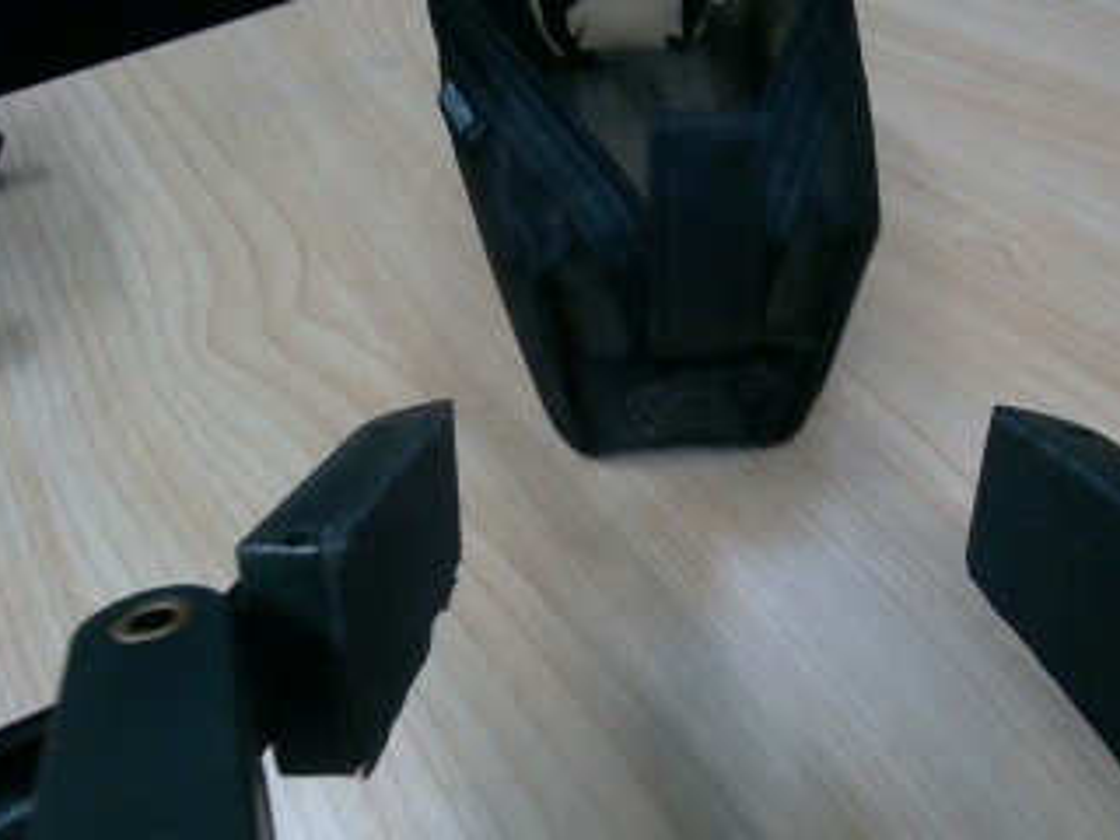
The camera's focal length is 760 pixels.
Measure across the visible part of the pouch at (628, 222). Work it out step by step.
True span ≈ 7.3 cm
Endpoints: (480, 229), (875, 211)
Span in pixels = √((875 − 480)² + (229 − 211)²) = 395 px
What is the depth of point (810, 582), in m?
0.157
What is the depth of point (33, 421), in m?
0.194
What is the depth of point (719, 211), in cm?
12.6
